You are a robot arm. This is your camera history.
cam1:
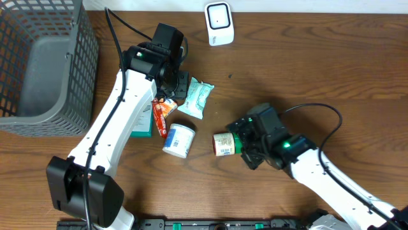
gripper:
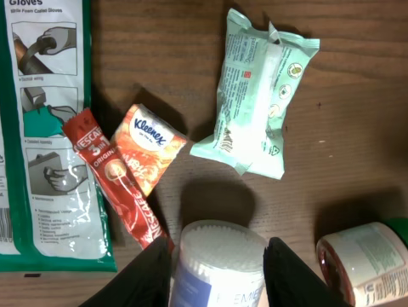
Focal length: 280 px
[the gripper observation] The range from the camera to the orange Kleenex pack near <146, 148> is 22.8 cm.
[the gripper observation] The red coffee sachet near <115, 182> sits 22.4 cm from the camera.
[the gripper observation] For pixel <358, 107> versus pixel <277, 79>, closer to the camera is pixel <277, 79>.
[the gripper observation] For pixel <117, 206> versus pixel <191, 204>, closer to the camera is pixel <117, 206>.
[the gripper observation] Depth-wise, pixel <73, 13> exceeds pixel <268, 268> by 12.2 cm.
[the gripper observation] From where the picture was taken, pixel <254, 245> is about 23.9 cm away.
